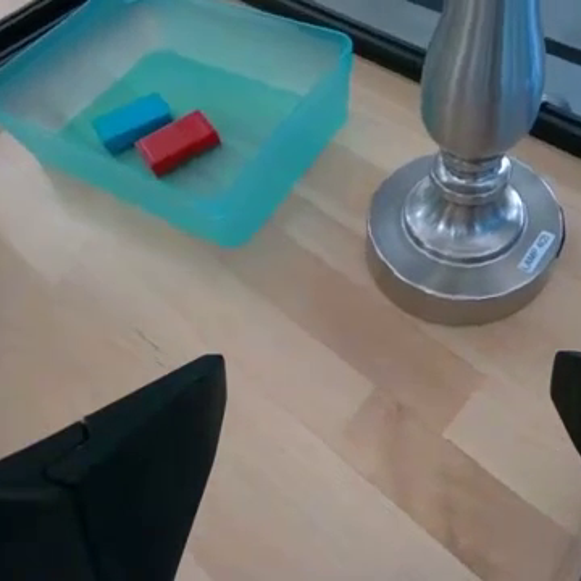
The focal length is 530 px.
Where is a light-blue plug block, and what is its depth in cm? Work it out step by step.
Position in the image: (142, 115)
Endpoints: (100, 139), (166, 106)
Span in pixels = √((166 - 100)² + (139 - 106)²) = 74 px
Actual span ≈ 6.2 cm
Depth = focal length · actual span / span in pixels = 530 · 6.2 / 74 = 44.4 cm
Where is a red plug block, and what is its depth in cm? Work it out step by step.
Position in the image: (184, 137)
Endpoints: (144, 161), (211, 125)
Span in pixels = √((211 - 144)² + (161 - 125)²) = 76 px
Actual span ≈ 6.2 cm
Depth = focal length · actual span / span in pixels = 530 · 6.2 / 76 = 43.2 cm
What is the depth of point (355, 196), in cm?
40.7
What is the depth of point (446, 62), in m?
0.237
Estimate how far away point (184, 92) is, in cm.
48.9
